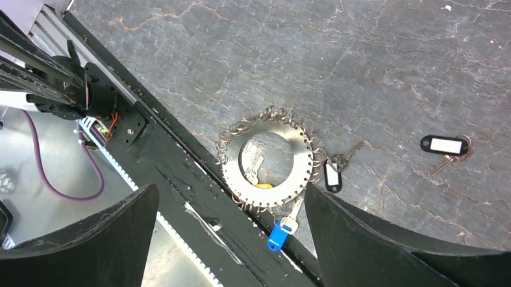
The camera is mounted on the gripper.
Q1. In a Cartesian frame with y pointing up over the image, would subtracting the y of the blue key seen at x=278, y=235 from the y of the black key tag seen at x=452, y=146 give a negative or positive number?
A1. positive

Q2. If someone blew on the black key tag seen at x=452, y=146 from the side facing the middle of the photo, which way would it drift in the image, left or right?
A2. right

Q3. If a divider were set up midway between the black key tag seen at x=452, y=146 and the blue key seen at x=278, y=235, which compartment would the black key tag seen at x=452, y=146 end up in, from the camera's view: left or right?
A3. right

